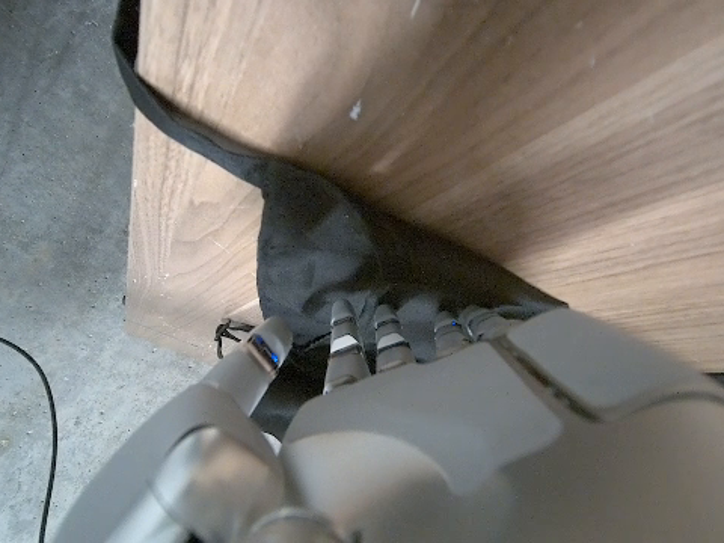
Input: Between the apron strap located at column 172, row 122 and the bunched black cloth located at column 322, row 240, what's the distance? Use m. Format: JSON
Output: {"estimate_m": 0.071}
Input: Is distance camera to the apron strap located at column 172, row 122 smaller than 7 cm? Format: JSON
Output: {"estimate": false}
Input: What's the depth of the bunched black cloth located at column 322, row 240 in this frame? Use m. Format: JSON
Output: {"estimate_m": 0.142}
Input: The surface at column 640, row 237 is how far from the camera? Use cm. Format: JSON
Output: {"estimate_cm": 12.7}
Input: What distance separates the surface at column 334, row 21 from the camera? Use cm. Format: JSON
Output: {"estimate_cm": 8.8}
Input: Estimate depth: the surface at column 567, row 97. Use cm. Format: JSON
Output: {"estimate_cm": 9.1}
